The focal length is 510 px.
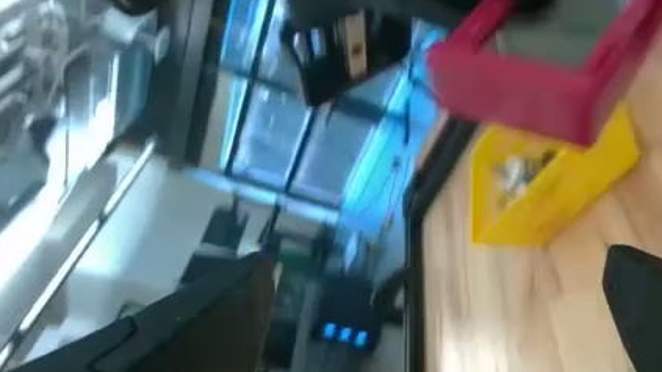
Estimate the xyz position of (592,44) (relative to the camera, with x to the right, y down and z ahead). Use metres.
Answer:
(0.050, -0.027, 0.090)

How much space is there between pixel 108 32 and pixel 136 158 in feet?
3.691

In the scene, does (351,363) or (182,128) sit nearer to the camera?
(351,363)

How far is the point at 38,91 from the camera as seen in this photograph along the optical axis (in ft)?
12.864

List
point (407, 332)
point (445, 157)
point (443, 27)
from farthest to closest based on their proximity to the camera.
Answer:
point (445, 157)
point (407, 332)
point (443, 27)

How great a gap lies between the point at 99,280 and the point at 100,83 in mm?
1632

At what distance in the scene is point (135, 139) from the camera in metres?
4.946

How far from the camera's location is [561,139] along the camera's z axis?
8.7cm

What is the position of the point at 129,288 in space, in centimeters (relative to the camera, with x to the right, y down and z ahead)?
(-154.8, 79.7, 418.9)

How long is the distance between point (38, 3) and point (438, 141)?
3759 mm

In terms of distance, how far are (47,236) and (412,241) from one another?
4.265 metres

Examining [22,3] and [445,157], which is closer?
[445,157]

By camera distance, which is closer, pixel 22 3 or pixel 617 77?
pixel 617 77

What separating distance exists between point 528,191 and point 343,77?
0.194m

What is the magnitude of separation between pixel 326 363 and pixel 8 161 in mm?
2690

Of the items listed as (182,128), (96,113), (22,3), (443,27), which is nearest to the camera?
(443,27)

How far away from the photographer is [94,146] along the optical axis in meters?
4.637

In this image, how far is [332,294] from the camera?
12.670ft

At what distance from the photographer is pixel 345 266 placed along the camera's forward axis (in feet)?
14.413

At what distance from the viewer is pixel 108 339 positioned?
0.071 m

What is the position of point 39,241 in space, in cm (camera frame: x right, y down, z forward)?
(-222.0, 42.7, 422.9)

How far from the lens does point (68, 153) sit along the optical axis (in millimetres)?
4358

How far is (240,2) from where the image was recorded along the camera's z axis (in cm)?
481.5
